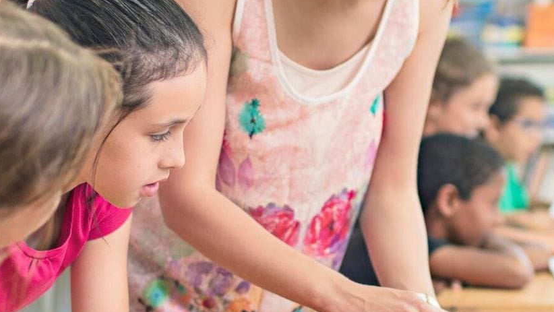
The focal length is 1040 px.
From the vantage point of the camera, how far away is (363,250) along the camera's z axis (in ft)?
7.44

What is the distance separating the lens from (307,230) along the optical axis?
1.64 metres

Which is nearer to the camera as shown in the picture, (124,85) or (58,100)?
(58,100)

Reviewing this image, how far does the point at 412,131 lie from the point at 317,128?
183 millimetres

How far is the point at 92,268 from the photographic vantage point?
4.44 ft

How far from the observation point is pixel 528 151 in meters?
4.26

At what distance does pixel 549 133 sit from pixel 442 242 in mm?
2375

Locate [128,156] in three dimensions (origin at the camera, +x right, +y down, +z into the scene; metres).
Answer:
(-0.17, 0.00, 1.22)

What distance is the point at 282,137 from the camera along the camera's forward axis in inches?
61.2

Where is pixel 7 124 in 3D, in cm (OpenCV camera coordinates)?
(-21, -3, 83)

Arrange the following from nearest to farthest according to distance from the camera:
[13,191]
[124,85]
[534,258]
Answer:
[13,191] → [124,85] → [534,258]

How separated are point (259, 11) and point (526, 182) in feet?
11.9

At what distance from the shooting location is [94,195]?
1.34 m

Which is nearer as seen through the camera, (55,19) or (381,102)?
(55,19)

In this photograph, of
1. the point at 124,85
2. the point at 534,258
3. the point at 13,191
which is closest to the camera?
the point at 13,191

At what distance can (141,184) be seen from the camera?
123 centimetres

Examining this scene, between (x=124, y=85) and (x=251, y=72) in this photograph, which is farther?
(x=251, y=72)

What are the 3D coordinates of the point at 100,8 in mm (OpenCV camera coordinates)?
(-203, -171, 1204)

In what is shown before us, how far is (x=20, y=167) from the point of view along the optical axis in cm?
85

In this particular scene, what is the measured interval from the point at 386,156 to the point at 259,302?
312 millimetres

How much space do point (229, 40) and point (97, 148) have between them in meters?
0.35

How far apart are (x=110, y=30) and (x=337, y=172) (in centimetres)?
54

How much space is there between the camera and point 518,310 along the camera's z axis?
2302 millimetres
